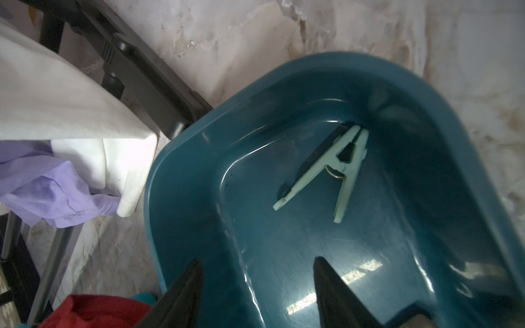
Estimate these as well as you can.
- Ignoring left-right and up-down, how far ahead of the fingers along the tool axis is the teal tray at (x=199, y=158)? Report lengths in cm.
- To be level with the teal tray at (x=199, y=158), the gripper must still advance 5.7 cm.
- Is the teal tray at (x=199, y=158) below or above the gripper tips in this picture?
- The teal tray at (x=199, y=158) appears above the gripper tips in the picture.
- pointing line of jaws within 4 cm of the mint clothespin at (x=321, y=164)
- No
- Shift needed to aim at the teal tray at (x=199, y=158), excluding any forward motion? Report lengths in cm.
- The gripper is lined up with the teal tray at (x=199, y=158) once it moves 4.4 cm to the left and 3.1 cm up.
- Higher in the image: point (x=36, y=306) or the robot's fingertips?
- The robot's fingertips are higher in the image.
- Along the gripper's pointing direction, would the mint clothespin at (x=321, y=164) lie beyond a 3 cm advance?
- Yes
